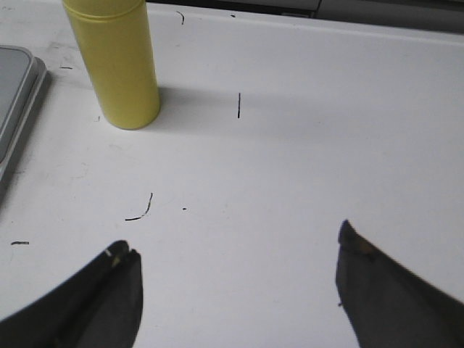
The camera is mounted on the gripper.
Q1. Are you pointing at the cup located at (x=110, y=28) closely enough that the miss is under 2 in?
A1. No

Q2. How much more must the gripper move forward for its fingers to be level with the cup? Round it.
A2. Approx. 8 in

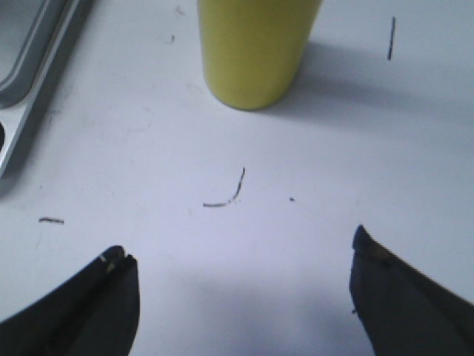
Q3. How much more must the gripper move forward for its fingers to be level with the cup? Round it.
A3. Approx. 4 in

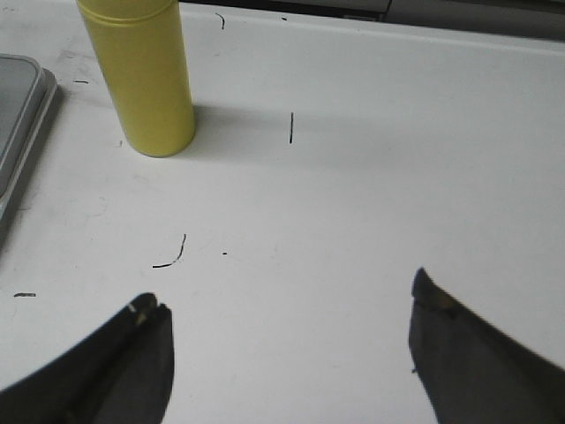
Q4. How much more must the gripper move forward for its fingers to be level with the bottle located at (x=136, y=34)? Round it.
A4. Approx. 8 in

